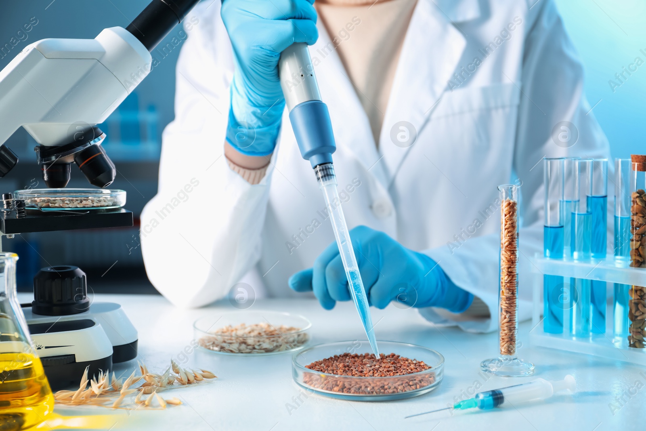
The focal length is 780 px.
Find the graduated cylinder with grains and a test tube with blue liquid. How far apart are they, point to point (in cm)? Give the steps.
Graduated cylinder with grains: pixel (508, 290), depth ≈ 57.0 cm
Test tube with blue liquid: pixel (621, 246), depth ≈ 59.3 cm
Gap in the image plane ≈ 9.7 cm
Depth gap = 59.3 − 57.0 = 2.3 cm
Total distance = √(gap in the image plane² + depth gap²) = √(9.7² + 2.3²) = 10.0 cm
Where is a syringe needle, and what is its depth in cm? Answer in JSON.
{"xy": [428, 412], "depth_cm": 49.1}
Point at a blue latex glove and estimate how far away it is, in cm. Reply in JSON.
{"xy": [382, 275], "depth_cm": 65.2}
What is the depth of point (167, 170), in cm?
84.5
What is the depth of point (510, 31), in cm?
86.3
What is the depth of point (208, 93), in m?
0.888
